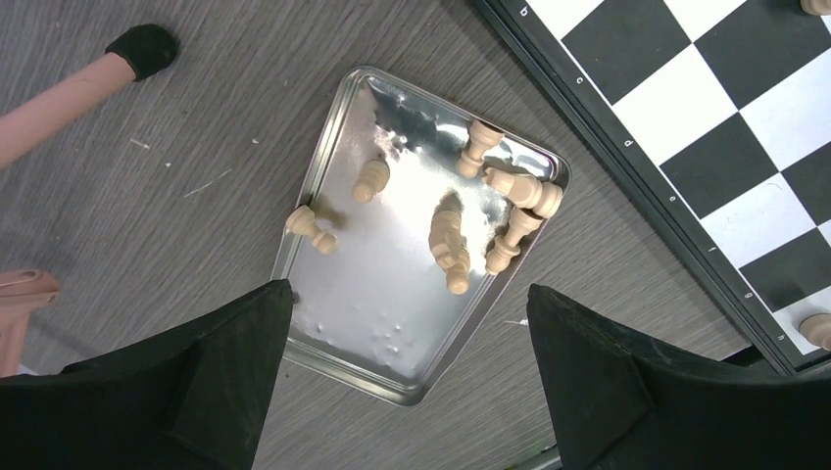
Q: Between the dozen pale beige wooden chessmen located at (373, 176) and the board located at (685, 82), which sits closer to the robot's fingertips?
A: dozen pale beige wooden chessmen
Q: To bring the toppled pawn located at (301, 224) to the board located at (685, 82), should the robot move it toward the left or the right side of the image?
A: right
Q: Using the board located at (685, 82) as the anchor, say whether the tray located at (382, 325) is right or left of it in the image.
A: left
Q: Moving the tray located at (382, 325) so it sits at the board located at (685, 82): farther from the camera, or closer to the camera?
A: closer
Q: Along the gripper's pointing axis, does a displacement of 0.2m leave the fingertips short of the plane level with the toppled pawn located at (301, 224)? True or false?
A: false
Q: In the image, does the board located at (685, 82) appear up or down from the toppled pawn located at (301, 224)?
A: up
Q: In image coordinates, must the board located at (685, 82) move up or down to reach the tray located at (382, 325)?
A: down
